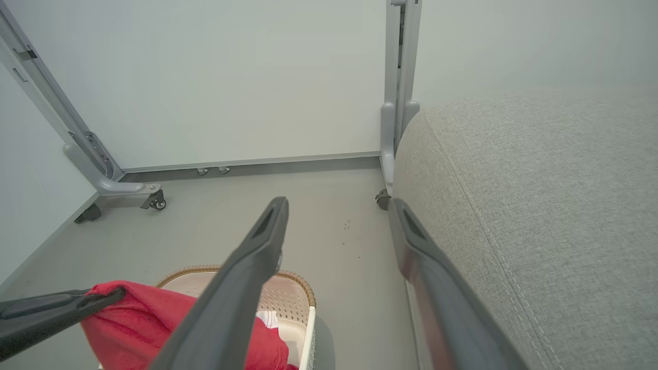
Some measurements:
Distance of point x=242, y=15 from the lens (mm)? Estimated at 593 millimeters.
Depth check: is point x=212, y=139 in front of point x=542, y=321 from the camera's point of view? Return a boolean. False
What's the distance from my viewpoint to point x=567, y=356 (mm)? Around 153 millimeters.
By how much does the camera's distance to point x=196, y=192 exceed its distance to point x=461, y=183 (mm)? by 584 millimeters
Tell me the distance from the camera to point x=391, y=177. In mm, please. 707 millimeters or so.
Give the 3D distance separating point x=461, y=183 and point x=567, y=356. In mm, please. I get 177 millimeters.
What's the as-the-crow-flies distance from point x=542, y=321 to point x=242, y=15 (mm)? The distance is about 744 millimeters.
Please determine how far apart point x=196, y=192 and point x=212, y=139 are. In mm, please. Straight line: 206 millimeters.
